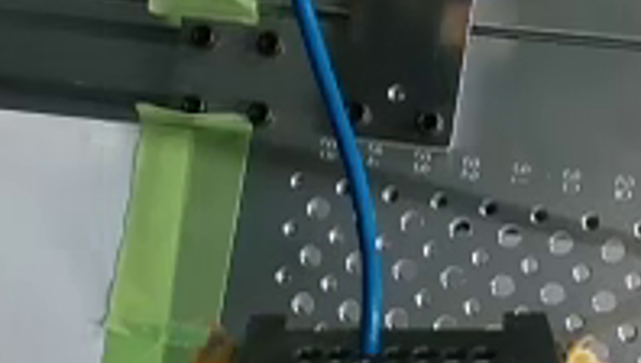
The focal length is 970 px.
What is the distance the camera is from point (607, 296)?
371 mm

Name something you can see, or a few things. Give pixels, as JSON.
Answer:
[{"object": "blue cable", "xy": [331, 108]}]

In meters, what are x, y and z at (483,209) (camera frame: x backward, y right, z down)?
(-0.387, 0.066, 0.011)

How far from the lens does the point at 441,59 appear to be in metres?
0.390

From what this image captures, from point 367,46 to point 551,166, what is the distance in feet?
0.293

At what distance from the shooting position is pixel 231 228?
1.353 feet

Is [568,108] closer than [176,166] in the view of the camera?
Yes

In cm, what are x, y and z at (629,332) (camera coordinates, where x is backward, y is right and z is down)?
(-36.9, 12.0, 5.8)

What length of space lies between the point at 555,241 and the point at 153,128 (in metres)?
0.177

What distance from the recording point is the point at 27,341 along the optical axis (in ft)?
1.422

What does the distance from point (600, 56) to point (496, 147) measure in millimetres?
53

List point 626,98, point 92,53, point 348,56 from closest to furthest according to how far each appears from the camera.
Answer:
point 626,98 < point 348,56 < point 92,53

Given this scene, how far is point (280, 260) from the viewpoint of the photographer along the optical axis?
1.330 feet

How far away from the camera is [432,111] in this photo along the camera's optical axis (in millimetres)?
384

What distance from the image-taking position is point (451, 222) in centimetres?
38.8

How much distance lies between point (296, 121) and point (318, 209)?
0.038m

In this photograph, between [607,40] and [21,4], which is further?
[21,4]

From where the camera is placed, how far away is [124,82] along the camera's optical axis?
17.33 inches
